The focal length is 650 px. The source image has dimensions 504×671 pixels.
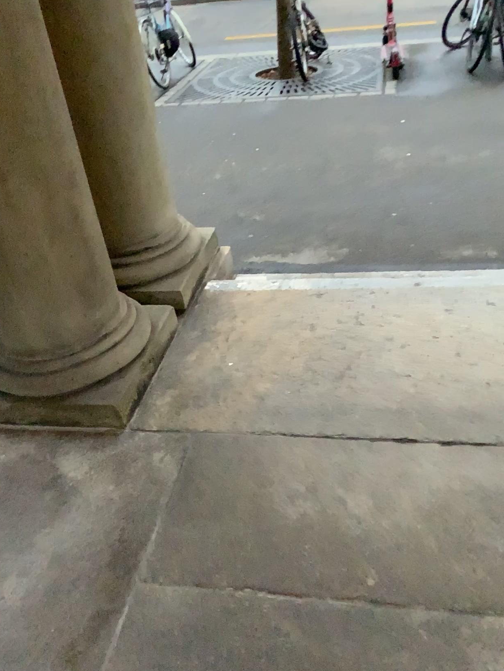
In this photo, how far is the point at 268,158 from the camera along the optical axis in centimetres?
458

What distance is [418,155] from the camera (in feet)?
14.2

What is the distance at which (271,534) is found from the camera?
1619mm

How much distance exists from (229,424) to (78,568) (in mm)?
599

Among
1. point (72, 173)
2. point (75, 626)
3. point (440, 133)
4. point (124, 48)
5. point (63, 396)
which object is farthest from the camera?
point (440, 133)

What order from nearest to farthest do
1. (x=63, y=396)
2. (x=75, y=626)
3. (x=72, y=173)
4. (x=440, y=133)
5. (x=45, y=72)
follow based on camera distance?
(x=75, y=626), (x=45, y=72), (x=72, y=173), (x=63, y=396), (x=440, y=133)

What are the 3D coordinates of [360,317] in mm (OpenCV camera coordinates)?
(402, -68, 2394)

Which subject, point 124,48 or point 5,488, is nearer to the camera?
point 5,488

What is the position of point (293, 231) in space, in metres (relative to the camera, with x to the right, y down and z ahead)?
(0.23, -0.57, 3.53)

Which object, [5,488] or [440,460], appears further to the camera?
[5,488]

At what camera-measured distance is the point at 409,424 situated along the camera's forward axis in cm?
188

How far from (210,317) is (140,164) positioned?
0.63 meters

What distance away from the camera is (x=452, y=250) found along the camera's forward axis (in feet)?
10.4

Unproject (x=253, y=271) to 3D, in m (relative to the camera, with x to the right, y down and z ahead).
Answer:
(0.01, -0.32, 3.18)

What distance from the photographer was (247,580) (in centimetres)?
152

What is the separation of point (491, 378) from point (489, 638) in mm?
861

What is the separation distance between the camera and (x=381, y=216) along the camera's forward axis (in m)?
3.57

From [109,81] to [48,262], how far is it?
0.76m

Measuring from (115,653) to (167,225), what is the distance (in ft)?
5.30

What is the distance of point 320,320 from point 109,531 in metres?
1.10

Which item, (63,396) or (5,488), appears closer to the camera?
(5,488)

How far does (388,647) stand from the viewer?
53.1 inches

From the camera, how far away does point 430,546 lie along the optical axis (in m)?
1.53
